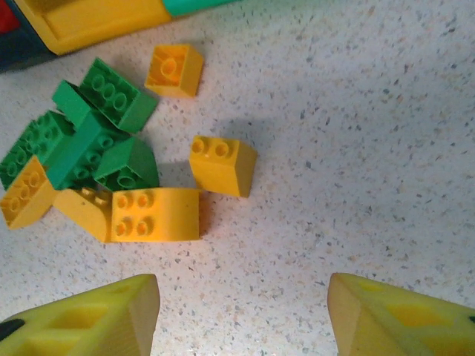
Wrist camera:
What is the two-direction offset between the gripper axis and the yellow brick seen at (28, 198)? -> Left by 0.182 meters / down by 0.050 meters
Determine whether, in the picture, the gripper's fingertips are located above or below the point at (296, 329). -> Above
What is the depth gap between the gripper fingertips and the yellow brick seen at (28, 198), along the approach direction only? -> About 0.146 meters
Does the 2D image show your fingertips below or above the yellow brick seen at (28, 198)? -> Below
